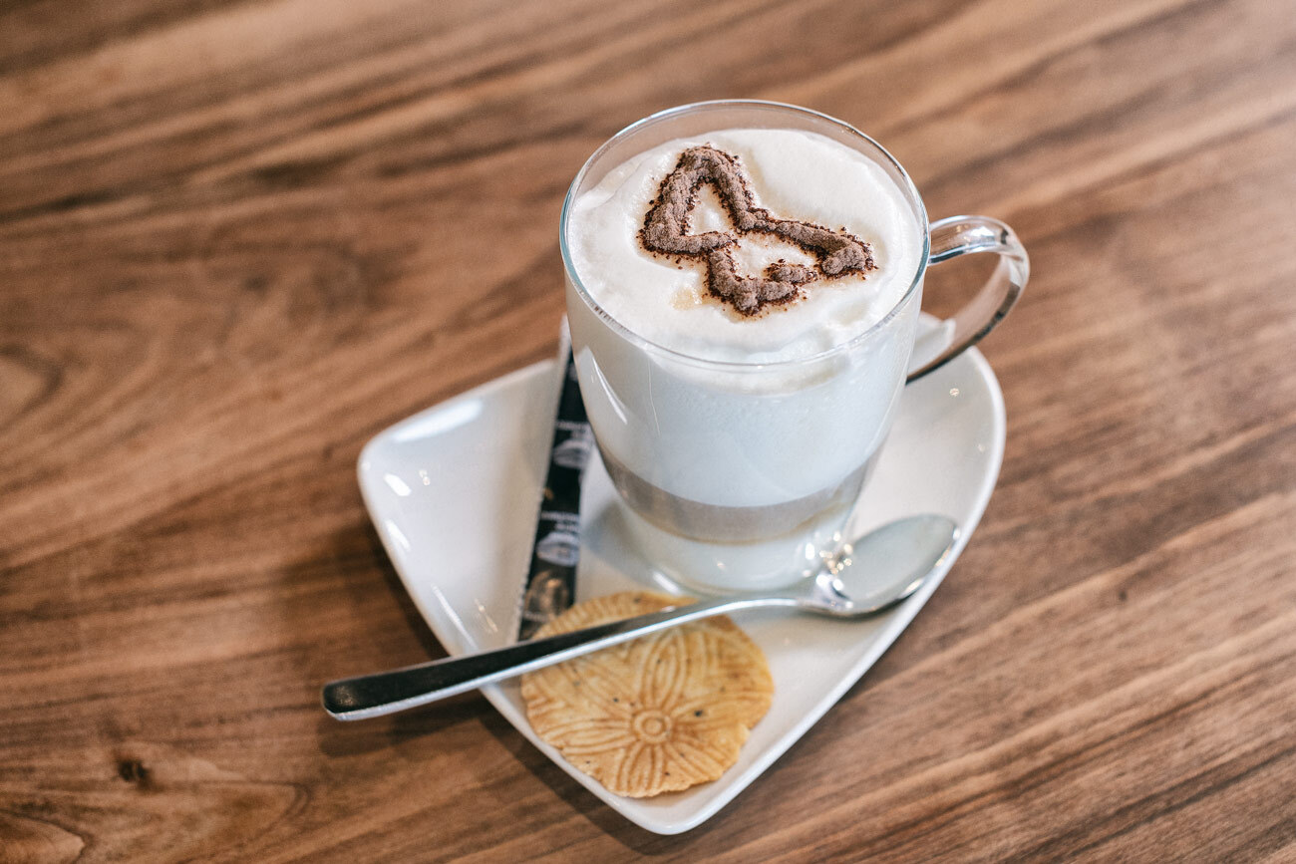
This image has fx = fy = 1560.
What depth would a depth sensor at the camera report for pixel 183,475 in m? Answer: 0.430
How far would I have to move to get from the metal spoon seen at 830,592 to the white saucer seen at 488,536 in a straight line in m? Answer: 0.090
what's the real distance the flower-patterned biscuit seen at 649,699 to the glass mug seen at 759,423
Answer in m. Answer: 0.076
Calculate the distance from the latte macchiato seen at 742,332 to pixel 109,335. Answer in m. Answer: 0.223
